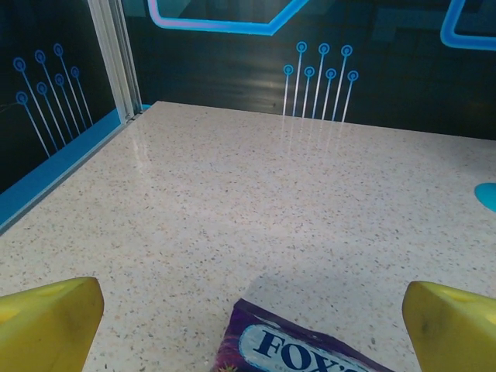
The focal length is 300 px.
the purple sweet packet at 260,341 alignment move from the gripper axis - right 0.7 cm / down 12.8 cm
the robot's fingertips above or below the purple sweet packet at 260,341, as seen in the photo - above
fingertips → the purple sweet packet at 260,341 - 14.9 cm
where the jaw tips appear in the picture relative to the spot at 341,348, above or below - above
